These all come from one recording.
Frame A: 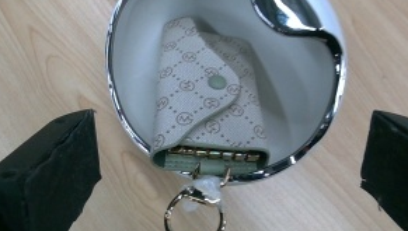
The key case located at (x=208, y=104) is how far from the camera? Approximately 16.3 centimetres
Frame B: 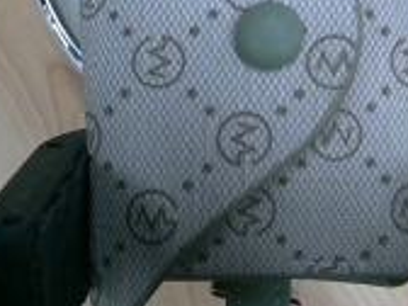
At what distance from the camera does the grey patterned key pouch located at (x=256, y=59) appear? Approximately 8.1 centimetres
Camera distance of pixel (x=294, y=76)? Approximately 8.1 centimetres
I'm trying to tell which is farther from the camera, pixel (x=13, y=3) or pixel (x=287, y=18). Pixel (x=13, y=3)
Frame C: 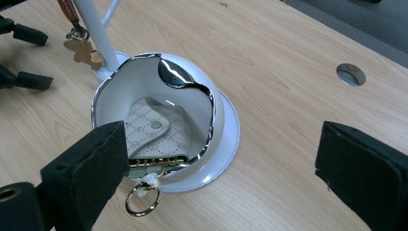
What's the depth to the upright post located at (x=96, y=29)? Approximately 25.1 centimetres
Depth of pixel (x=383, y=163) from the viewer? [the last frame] Approximately 6.2 centimetres
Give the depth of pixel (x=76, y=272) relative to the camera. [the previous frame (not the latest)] Approximately 8.4 centimetres
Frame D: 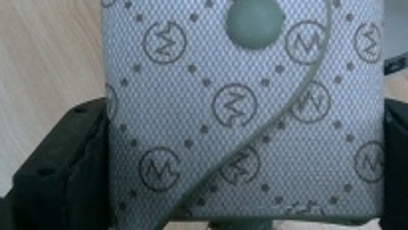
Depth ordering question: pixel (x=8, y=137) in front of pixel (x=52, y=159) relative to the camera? No
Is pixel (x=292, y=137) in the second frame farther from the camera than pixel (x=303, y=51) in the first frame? No
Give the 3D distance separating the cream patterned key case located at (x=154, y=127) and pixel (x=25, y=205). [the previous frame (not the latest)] Approximately 15.8 centimetres
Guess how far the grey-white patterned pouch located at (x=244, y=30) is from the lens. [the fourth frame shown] Approximately 8.0 centimetres
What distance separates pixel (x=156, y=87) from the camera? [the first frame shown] Approximately 19.5 centimetres
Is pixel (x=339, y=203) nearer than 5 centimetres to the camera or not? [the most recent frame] No
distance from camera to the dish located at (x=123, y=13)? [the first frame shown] Approximately 16.7 centimetres
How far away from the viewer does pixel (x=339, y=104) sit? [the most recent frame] Approximately 8.3 centimetres
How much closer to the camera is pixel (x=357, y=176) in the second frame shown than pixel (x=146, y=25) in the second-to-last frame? 30.2 centimetres
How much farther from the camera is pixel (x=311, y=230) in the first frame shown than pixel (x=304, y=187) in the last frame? 15.4 centimetres
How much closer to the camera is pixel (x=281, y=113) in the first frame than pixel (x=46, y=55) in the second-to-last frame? 15.5 centimetres
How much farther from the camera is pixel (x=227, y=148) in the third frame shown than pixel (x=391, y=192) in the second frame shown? 18.4 centimetres
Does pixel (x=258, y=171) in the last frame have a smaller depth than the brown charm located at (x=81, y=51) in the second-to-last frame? Yes
